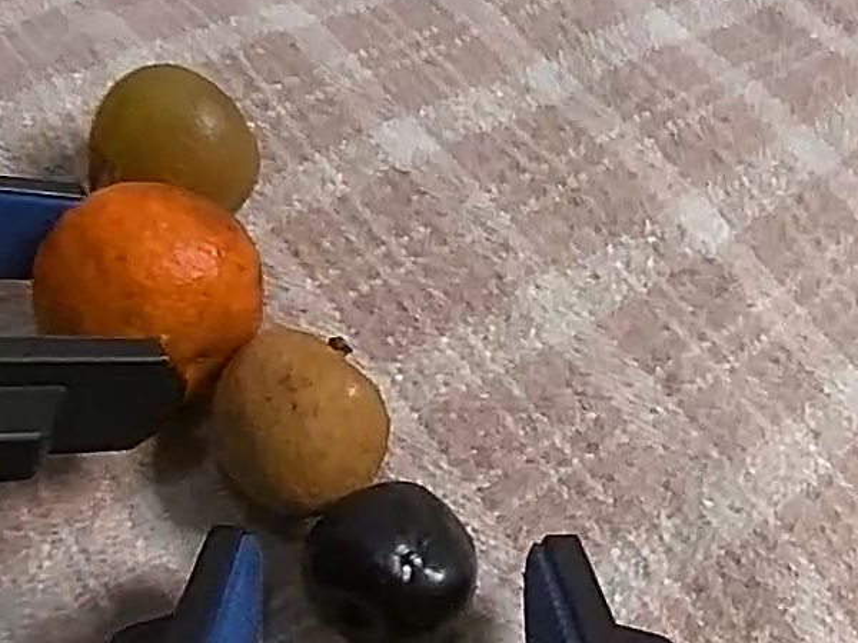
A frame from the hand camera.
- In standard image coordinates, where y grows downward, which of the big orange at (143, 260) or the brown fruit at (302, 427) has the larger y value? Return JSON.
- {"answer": "the brown fruit"}
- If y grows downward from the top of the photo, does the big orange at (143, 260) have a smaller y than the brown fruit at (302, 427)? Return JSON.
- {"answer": "yes"}
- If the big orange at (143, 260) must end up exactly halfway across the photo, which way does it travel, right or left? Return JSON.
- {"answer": "right"}
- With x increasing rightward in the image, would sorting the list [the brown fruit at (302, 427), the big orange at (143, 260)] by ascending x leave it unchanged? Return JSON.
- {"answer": "no"}
